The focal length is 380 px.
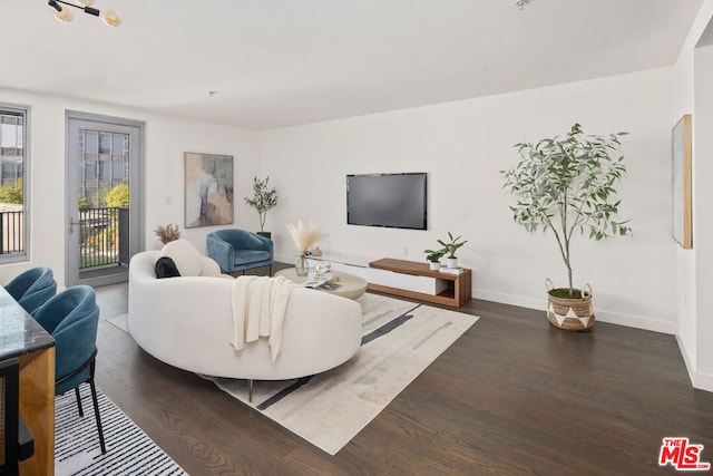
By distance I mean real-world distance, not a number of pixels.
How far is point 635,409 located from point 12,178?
254 inches

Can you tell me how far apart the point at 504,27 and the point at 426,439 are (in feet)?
9.07

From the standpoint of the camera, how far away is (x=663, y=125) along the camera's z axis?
11.7 feet

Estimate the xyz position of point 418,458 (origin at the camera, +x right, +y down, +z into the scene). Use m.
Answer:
(0.31, 1.10, 1.90)

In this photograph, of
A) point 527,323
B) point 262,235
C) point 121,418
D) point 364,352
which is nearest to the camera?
point 121,418

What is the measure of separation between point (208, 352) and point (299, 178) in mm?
4612

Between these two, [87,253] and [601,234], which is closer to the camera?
[601,234]

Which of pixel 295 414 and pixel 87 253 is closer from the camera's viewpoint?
pixel 295 414

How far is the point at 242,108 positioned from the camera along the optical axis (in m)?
5.34

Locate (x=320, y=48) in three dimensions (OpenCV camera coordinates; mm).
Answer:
(-297, -1552, 3131)

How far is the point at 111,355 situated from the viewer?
3037 millimetres

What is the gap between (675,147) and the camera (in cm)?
320

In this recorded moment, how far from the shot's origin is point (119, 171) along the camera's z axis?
215 inches

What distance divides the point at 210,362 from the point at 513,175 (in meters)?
3.65

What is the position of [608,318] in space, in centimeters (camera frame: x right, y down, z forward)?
(257, 82, 389)

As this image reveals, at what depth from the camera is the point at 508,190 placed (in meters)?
4.44

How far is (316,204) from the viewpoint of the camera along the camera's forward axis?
6.45 metres

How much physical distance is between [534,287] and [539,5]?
2919 mm

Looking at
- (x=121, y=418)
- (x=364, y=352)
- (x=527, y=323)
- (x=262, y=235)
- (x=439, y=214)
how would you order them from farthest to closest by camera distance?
(x=262, y=235) → (x=439, y=214) → (x=527, y=323) → (x=364, y=352) → (x=121, y=418)

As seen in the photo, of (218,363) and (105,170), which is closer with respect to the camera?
(218,363)

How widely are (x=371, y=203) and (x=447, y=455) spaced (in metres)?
4.04

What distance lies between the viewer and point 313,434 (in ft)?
6.78

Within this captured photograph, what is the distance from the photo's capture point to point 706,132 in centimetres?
251
